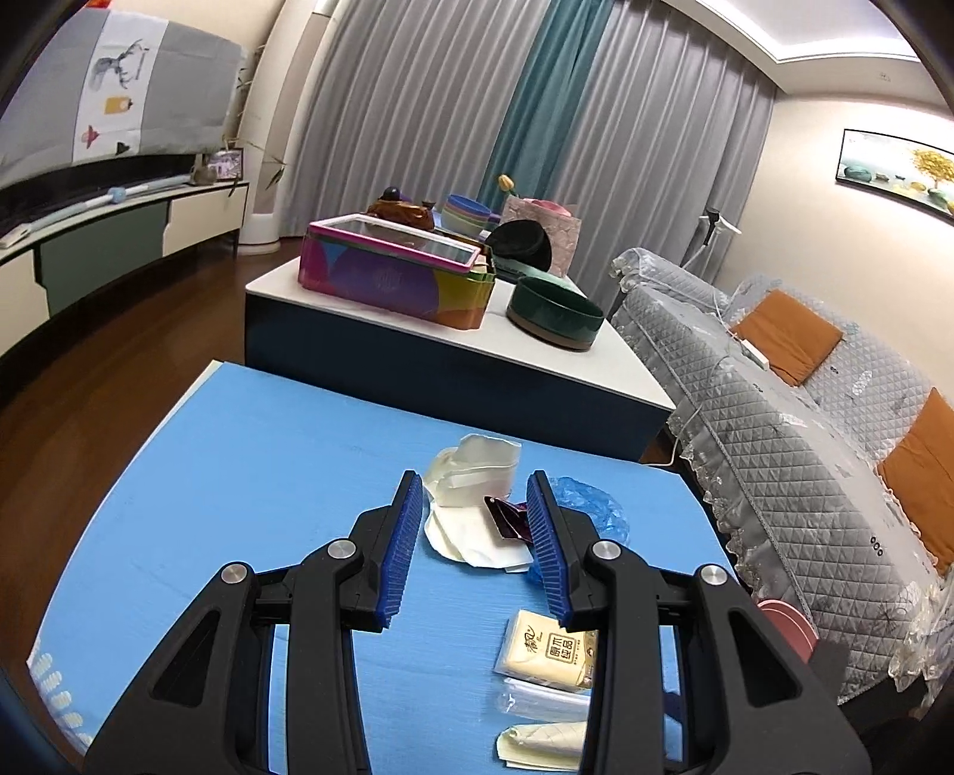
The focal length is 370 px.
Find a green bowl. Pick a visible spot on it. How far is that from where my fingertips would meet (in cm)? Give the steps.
Where the fingertips would meet: pixel (477, 484), depth ≈ 13.1 cm
Green bowl: pixel (555, 310), depth ≈ 48.0 cm
Ahead = object depth - fingertip depth = 48.0 - 13.1 = 34.9 cm
Right of the fingertips ≈ 10.5 cm
Down from the fingertips ≈ -14.0 cm
Distance = √(ahead² + right² + down²) = √(34.9² + 10.5² + (-14.0)²) = 39.0 cm
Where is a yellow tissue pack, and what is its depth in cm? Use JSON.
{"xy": [552, 650], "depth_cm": 21.2}
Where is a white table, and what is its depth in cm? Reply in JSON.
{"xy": [402, 334], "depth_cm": 40.6}
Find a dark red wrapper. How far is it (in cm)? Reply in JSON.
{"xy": [510, 519], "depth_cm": 32.7}
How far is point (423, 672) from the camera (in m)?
0.198
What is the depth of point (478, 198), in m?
1.946
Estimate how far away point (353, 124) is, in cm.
166.2
